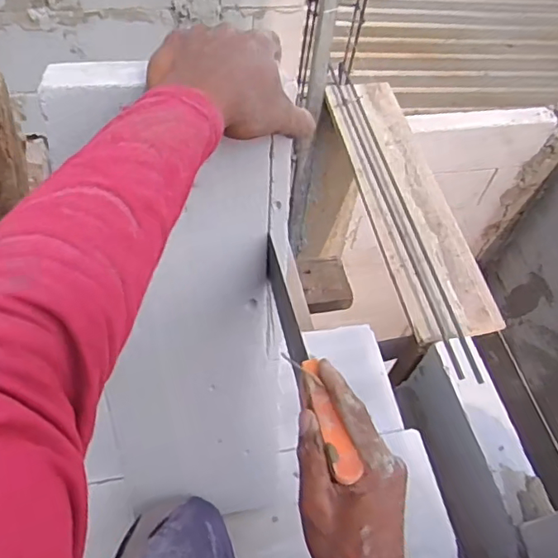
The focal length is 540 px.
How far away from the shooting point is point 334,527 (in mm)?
373

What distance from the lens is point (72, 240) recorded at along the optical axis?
0.249 meters

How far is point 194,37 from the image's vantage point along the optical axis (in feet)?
1.326

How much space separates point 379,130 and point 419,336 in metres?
0.557

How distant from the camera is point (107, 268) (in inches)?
10.21

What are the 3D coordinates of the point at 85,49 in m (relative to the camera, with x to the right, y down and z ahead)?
(-0.440, -0.523, 1.203)

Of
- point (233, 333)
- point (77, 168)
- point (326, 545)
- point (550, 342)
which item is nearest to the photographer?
point (77, 168)

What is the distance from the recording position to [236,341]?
58.5 centimetres

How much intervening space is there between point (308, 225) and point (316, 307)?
2.306ft

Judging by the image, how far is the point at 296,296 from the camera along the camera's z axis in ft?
3.638

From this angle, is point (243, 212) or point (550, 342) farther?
point (550, 342)

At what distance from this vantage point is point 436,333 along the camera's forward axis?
1026 mm

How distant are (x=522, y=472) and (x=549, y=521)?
4.86 inches

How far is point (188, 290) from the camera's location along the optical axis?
1.755ft

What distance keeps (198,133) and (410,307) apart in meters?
0.817

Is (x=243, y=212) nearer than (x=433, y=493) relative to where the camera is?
Yes

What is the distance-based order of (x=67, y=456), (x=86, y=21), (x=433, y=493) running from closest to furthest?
(x=67, y=456) < (x=433, y=493) < (x=86, y=21)

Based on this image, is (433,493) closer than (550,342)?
Yes

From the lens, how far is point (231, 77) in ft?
1.251

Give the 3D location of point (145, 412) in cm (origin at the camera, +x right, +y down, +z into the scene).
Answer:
(-15.2, 15.3, 62.0)

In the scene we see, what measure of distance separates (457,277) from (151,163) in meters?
0.930

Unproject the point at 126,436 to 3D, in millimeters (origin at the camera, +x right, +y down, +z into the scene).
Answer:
(-176, 182, 628)

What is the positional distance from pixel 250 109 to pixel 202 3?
0.929 m
